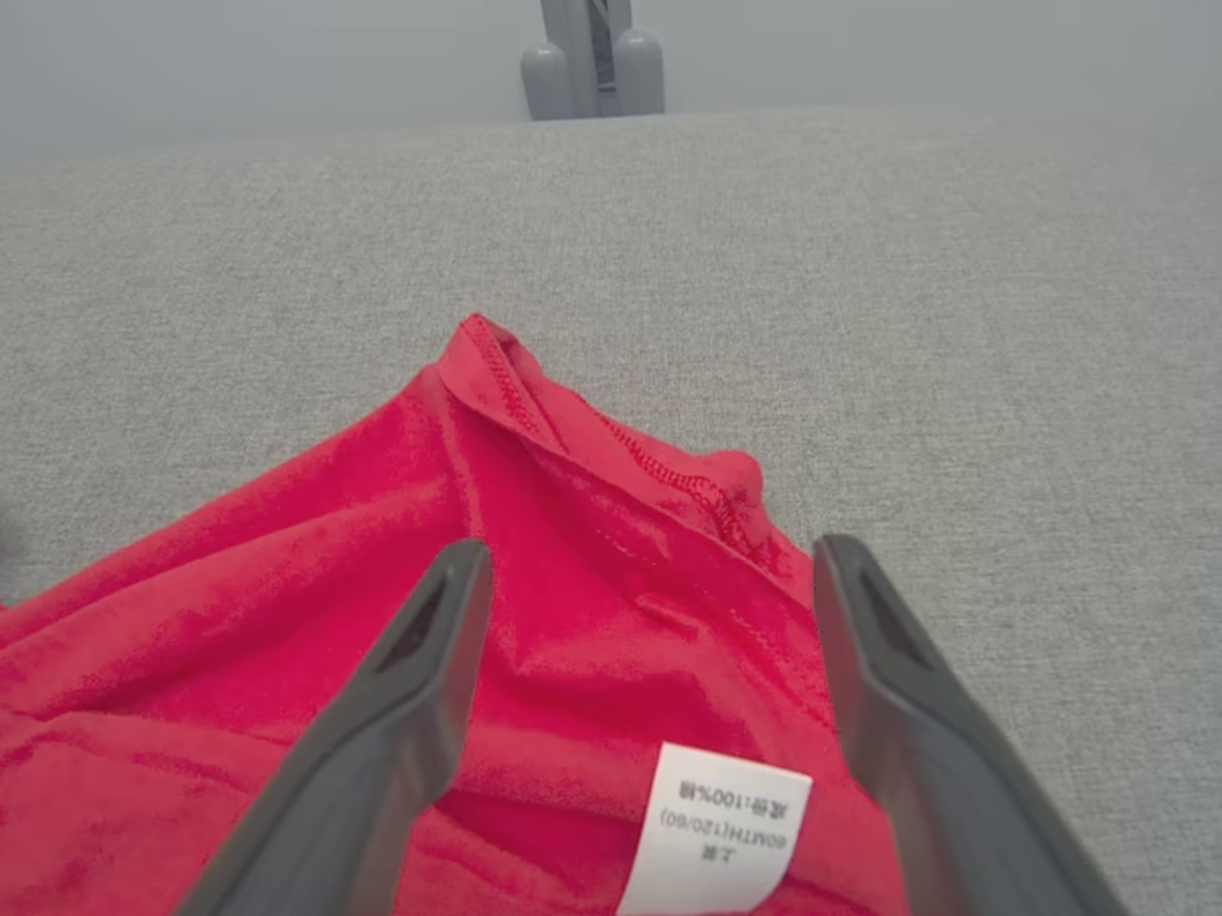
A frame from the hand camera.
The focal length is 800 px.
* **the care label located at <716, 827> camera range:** 13.5 cm.
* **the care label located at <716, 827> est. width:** 2.6 cm.
